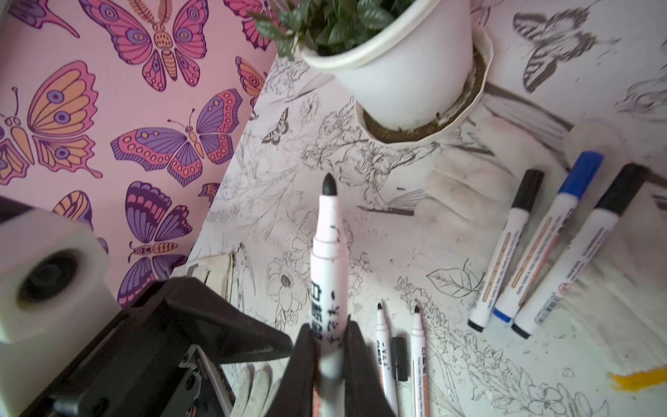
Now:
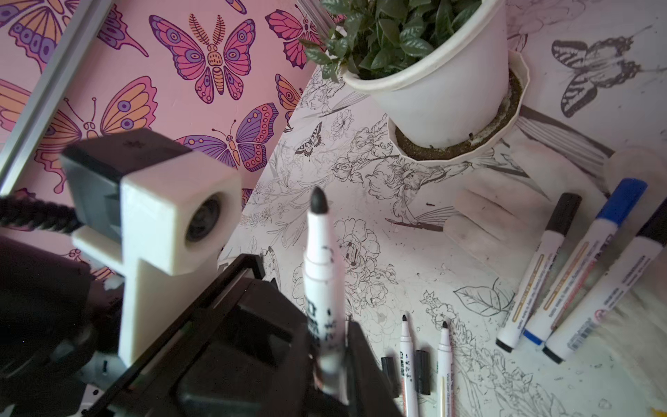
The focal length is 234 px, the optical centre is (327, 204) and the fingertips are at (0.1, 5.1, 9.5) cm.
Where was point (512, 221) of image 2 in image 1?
[480, 201]
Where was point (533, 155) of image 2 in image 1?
[498, 133]
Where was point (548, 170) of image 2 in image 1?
[513, 147]
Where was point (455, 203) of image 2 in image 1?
[425, 186]
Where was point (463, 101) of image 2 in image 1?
[428, 78]
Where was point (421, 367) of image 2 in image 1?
[397, 354]
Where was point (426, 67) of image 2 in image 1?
[386, 41]
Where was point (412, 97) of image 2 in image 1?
[376, 75]
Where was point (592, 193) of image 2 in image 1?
[554, 168]
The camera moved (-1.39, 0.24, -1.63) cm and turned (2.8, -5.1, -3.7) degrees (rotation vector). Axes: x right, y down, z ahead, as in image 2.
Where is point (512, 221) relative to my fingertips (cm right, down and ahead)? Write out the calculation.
Same point in image 1: (480, 201)
Lens distortion: small
Corrected for the turn = (480, 201) rotated by (-2.8, 5.1, 3.7) degrees = (511, 224)
Shift in y = 224 - 221 = 3 px, too small to triangulate
Estimated depth ≈ 22.9 cm
Right of the camera = (x - centre x) * depth / focal length = (512 - 327) * 22.9 / 234 = 18.1 cm
Down from the camera = (y - centre y) * depth / focal length = (221 - 204) * 22.9 / 234 = 1.7 cm
From the fingertips = (right, down, depth) - fingertips = (18.1, 1.7, 22.9) - (0.1, 5.1, 9.5) = (18.0, -3.4, 13.4) cm
If I closed now, would that point be between the fingertips? no
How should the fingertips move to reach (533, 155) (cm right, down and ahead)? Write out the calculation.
Same point in image 1: (498, 133)
Lens distortion: small
Corrected for the turn = (498, 133) rotated by (-2.8, 5.1, 3.7) degrees = (534, 153)
Shift in y = 153 - 155 = -2 px, too small to triangulate
Estimated depth ≈ 23.3 cm
Right of the camera ≈ 20.5 cm
Down from the camera ≈ -4.5 cm
From the fingertips = (right, down, depth) - fingertips = (20.5, -4.5, 23.3) - (0.1, 5.1, 9.5) = (20.4, -9.6, 13.8) cm
If I closed now, would that point be between the fingertips? no
